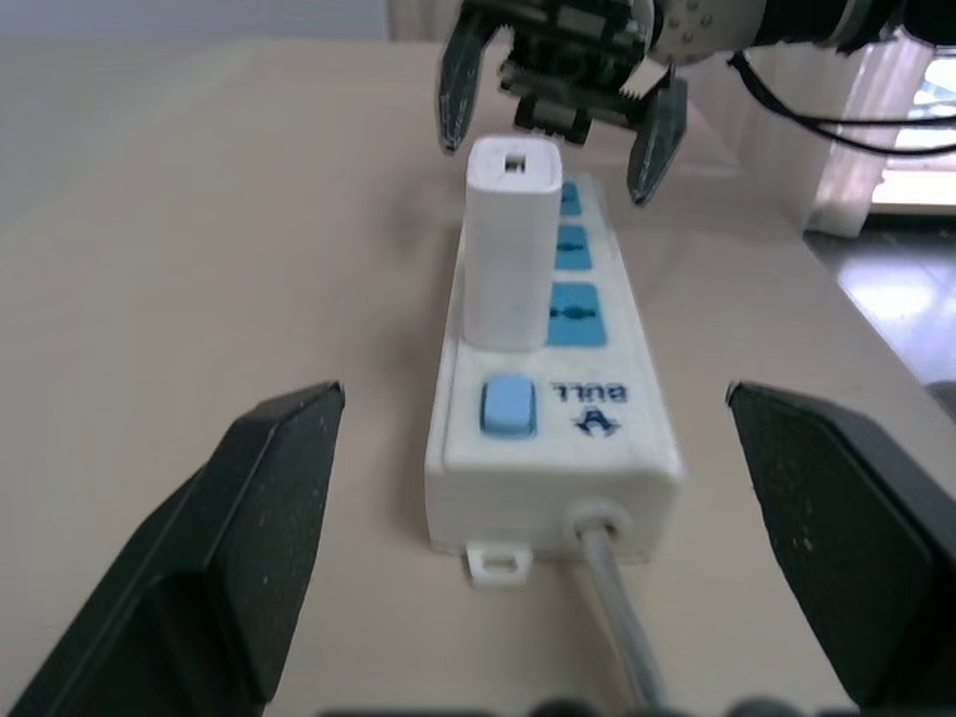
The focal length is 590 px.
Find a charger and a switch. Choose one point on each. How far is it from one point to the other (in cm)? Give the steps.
Charger: pixel (511, 239), depth ≈ 13.5 cm
Switch: pixel (508, 404), depth ≈ 13.7 cm
Difference across the image ≈ 3.8 cm
Depth difference = 13.7 − 13.5 = 0.2 cm
Total distance = √(difference across the image² + depth difference²) = √(3.8² + 0.2²) = 3.8 cm
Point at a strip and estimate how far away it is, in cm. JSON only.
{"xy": [596, 450], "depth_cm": 13.1}
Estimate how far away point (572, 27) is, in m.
0.225
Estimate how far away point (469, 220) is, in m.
0.136
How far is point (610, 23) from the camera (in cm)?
22.5
